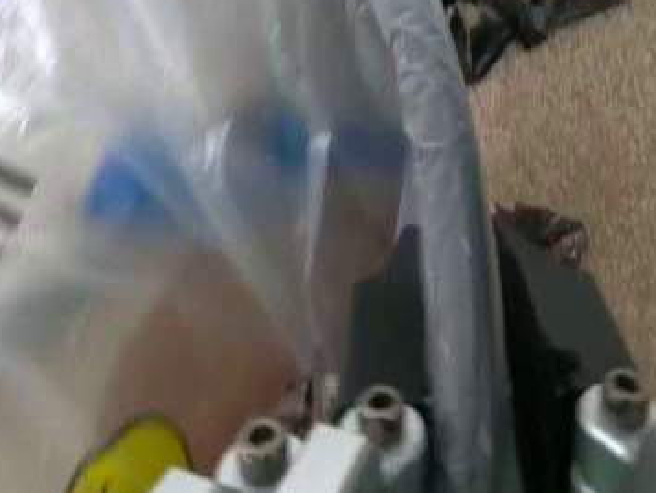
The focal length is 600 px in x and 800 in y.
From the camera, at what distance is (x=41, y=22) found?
17.7 centimetres

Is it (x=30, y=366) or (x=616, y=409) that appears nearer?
(x=616, y=409)

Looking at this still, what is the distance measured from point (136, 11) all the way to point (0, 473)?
11.7cm

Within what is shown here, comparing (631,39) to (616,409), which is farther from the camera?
(631,39)

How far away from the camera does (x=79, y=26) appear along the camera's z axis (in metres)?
0.175

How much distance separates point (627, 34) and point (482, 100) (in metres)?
0.100

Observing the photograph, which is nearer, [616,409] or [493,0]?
[616,409]

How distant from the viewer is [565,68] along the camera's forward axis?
381mm

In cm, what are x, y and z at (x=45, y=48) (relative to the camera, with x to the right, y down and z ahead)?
(-8.0, -4.2, 18.0)

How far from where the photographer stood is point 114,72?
178 mm

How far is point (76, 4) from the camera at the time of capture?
173mm

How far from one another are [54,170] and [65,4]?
3.8 centimetres

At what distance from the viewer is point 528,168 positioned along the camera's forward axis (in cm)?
37.9

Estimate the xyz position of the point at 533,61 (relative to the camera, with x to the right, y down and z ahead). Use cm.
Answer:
(14.1, -9.4, 39.7)

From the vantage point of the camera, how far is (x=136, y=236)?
19.8 centimetres

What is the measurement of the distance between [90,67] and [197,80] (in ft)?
0.106

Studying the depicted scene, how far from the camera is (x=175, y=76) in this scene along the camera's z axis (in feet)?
0.568
